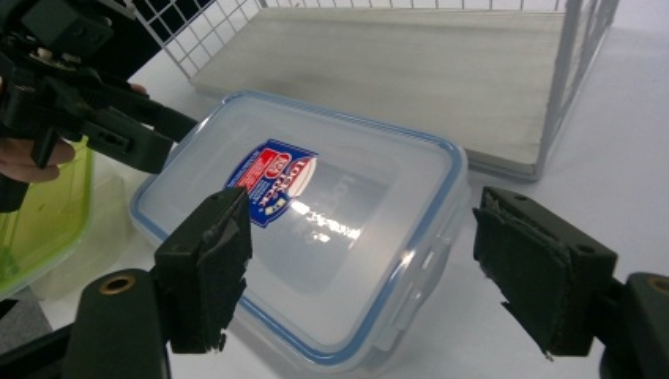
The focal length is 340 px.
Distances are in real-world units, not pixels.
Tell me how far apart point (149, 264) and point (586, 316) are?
0.30 meters

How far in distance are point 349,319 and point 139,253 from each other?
240 mm

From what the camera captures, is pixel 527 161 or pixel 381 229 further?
pixel 527 161

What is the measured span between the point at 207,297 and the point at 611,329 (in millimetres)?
79

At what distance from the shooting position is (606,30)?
262 mm

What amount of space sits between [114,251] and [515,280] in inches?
13.22

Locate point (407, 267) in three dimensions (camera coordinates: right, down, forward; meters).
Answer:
(0.031, 0.033, 0.142)

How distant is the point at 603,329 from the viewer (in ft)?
0.22

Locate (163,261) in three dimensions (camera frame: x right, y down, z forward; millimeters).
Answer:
(-33, 14, 66)

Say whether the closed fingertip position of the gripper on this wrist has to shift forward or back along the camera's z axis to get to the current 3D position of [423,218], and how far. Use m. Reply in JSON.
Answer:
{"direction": "forward", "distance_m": 0.039}

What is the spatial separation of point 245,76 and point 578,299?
37.6cm

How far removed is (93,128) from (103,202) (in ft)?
0.69

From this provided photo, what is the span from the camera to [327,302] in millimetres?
143

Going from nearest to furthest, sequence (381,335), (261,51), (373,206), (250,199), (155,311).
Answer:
(155,311), (381,335), (373,206), (250,199), (261,51)

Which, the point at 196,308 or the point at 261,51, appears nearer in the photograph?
the point at 196,308

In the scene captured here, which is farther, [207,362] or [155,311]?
[207,362]

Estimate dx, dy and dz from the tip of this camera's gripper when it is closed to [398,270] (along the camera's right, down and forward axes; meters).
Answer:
(0.018, 0.027, 0.030)

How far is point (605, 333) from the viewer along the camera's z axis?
0.07 metres

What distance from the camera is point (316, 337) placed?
5.40 inches

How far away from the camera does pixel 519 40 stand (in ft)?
0.88

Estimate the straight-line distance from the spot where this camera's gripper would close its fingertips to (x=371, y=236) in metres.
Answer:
0.04

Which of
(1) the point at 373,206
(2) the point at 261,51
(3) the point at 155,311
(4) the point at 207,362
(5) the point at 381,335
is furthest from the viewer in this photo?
(2) the point at 261,51

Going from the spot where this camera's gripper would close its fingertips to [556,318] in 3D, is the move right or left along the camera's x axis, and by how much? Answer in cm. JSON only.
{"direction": "right", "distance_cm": 3.6}

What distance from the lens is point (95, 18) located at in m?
0.23

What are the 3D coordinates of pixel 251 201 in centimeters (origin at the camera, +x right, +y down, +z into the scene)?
(-4.5, 0.7, 18.8)

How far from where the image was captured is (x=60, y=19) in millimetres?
208

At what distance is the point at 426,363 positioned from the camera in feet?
0.59
